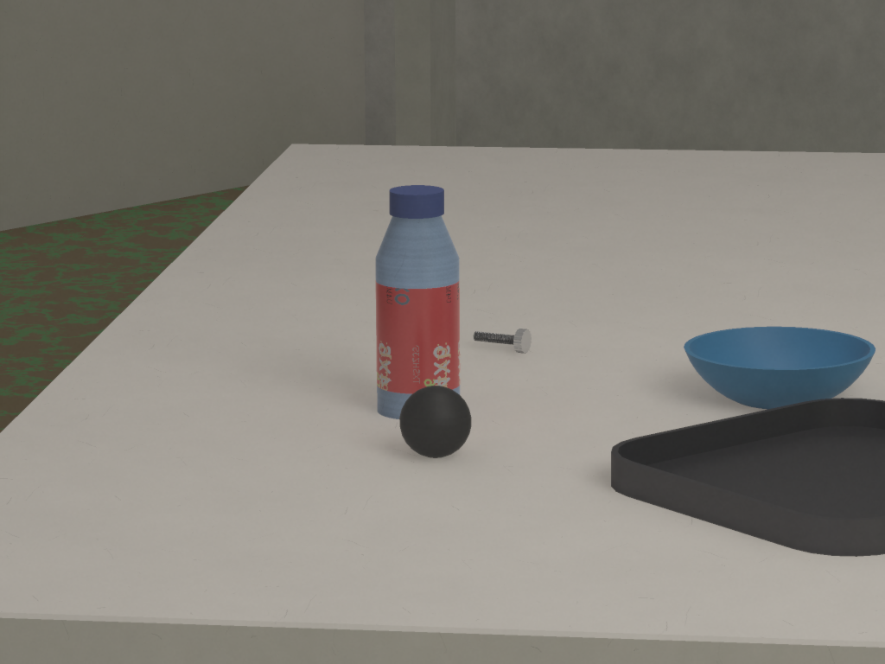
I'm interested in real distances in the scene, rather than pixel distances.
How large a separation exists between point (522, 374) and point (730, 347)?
0.122 metres

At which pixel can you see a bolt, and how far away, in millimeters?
[515, 340], 2110 millimeters

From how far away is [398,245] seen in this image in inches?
76.63

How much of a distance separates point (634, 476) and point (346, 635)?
24.9 cm

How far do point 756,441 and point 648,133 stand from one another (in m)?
3.871

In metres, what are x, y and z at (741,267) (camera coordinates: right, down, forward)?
(0.197, -0.042, 2.351)

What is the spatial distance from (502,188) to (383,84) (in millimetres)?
3544

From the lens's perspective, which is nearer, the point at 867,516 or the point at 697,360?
the point at 867,516

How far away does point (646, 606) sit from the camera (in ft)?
5.333

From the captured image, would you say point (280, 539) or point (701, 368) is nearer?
point (280, 539)

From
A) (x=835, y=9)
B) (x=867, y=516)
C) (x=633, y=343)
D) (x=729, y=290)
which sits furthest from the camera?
(x=835, y=9)

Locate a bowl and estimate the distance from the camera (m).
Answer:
[779, 363], 2.037 m

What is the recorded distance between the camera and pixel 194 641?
161.3 cm

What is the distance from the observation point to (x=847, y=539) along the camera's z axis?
1699 millimetres

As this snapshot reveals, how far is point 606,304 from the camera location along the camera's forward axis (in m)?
2.244

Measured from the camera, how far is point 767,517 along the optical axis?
1.724 m

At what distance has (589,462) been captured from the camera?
187.3 cm

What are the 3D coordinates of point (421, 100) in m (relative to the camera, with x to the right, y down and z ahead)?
(-0.028, -0.309, 4.786)

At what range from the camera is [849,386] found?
198.3cm
